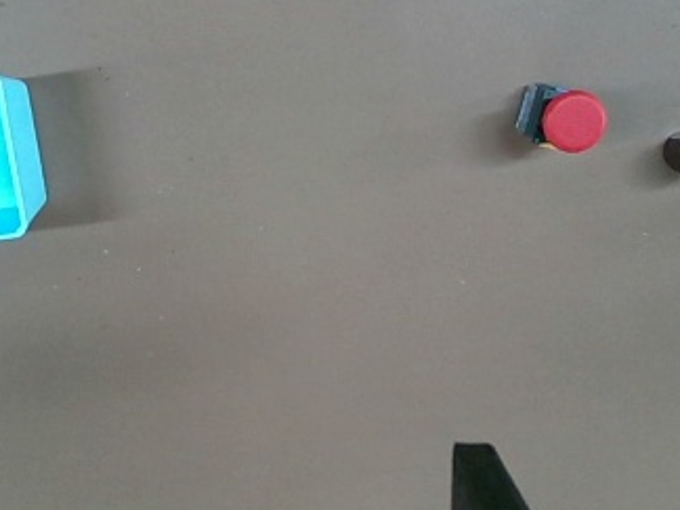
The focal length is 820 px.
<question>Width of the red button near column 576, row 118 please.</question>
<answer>Roughly 40 mm.</answer>
